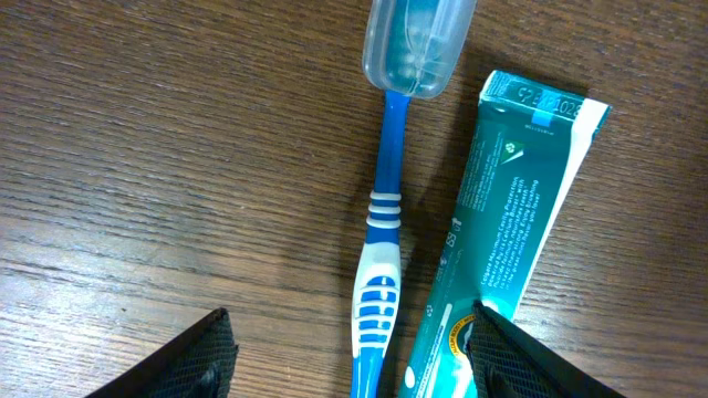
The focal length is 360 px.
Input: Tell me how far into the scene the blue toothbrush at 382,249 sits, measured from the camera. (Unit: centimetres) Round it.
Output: About 9 centimetres.
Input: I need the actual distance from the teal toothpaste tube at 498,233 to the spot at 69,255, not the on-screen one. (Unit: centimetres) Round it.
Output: Around 13 centimetres, point to point.
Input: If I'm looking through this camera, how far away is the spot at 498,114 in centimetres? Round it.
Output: The camera is 9 centimetres from the spot at 498,114.
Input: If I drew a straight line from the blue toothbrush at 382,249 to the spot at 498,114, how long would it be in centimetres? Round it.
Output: About 5 centimetres.
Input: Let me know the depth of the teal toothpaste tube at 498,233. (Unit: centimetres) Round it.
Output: That's 9 centimetres.
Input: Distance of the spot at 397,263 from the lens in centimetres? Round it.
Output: Approximately 10 centimetres.
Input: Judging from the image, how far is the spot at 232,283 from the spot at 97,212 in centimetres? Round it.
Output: Roughly 4 centimetres.
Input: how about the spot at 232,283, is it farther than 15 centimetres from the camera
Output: No
